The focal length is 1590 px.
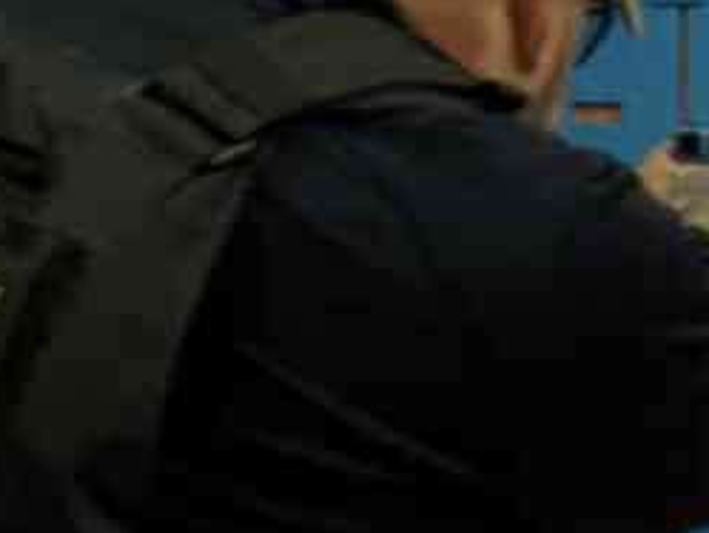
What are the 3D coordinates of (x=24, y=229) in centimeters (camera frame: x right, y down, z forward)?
(-18, -2, 88)

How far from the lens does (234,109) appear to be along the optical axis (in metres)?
0.88

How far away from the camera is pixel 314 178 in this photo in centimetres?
87

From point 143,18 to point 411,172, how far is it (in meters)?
0.20

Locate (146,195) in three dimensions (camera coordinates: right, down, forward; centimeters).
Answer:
(-11, -4, 85)

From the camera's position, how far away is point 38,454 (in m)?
0.83

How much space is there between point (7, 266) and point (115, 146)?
0.28ft

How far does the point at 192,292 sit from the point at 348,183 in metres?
0.11

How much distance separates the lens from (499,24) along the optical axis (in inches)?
42.9

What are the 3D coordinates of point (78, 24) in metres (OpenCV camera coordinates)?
(-0.16, -0.14, 0.96)

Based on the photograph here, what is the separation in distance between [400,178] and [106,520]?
0.78ft

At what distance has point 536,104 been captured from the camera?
1.13 meters

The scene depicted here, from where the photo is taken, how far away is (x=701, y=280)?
0.97 meters

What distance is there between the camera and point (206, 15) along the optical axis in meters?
0.96

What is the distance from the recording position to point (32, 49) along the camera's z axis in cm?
94

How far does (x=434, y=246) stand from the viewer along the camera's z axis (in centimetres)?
86
